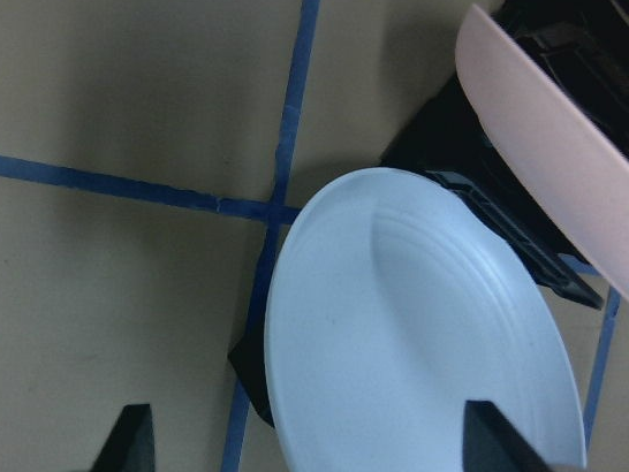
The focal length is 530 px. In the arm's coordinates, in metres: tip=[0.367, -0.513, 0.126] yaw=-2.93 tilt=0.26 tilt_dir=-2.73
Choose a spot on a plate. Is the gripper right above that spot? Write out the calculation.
Plate: pixel (407, 314)
Where the gripper would land: (267, 370)
Offset right in the image ≈ 0.090 m
Offset up in the image ≈ 0.002 m
Image right, in the arm's axes = (cos(yaw), sin(yaw)) = (cos(-2.93), sin(-2.93)) = (-0.978, -0.210)
Image up, in the arm's axes = (-sin(yaw), cos(yaw)) = (0.210, -0.978)
Move = offset right × image right + offset up × image up = 0.090 × (-0.978, -0.210) + 0.002 × (0.210, -0.978) = (-0.088, -0.021) m
New position = tip + move = (0.367, -0.513) + (-0.088, -0.021) = (0.279, -0.534) m
Length of the move = √((-0.088)² + (-0.021)²) = 0.090 m
Lined up (within 0.02 m)? 0.090 ≥ 0.02, so no
